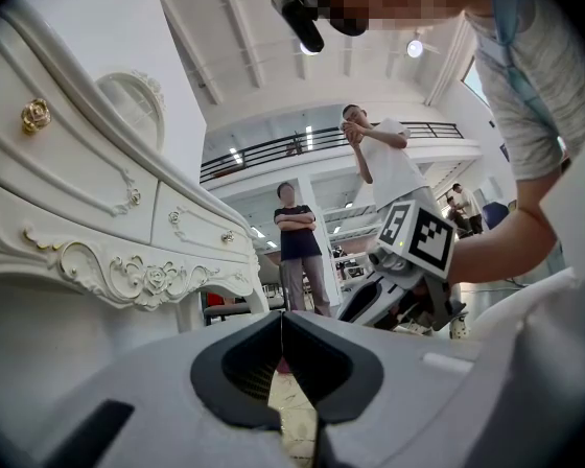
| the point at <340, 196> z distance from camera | 4.13 m |
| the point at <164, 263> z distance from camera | 0.19 m |
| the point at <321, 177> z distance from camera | 3.00 m |
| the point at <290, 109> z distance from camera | 3.49 m |
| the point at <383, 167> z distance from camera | 0.90 m |
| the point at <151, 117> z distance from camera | 0.54 m |
